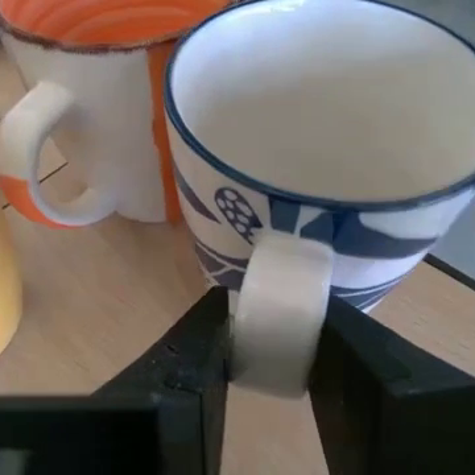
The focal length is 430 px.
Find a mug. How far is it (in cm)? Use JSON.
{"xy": [355, 77], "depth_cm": 13.9}
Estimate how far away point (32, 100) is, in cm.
13.3
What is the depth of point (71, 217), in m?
0.159
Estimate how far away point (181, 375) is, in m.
0.064
